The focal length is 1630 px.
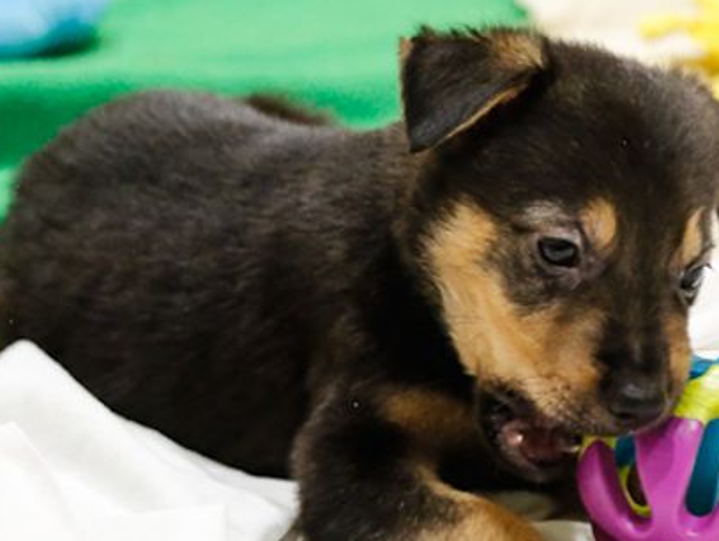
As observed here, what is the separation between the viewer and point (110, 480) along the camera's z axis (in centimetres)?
195

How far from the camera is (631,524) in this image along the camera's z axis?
1794 mm

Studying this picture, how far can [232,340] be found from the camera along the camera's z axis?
2097 mm

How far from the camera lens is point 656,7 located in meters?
3.65

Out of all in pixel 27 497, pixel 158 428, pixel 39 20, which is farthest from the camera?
pixel 39 20

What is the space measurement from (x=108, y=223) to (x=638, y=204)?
30.2 inches

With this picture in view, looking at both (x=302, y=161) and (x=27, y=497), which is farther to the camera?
(x=302, y=161)

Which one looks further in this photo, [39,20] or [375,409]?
[39,20]

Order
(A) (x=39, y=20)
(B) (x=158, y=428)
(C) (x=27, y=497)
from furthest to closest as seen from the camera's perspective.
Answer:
(A) (x=39, y=20) > (B) (x=158, y=428) > (C) (x=27, y=497)

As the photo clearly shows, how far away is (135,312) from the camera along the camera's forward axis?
7.04 feet

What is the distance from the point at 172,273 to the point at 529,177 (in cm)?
55

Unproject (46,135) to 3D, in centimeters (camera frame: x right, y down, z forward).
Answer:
(-57, -25, 298)

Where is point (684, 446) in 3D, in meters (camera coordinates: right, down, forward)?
(0.35, 0.19, 1.75)

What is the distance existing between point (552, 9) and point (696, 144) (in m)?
1.79

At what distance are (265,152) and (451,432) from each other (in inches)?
19.1

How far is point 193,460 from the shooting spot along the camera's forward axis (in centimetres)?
209

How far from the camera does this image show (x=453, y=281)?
1.89 metres

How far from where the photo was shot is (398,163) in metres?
2.02

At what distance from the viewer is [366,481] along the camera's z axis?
1873 mm

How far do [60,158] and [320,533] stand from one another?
739mm

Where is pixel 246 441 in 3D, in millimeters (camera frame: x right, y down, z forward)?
(-145, 218, 2107)

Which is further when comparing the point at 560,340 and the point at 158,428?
the point at 158,428

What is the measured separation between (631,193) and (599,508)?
0.36 meters
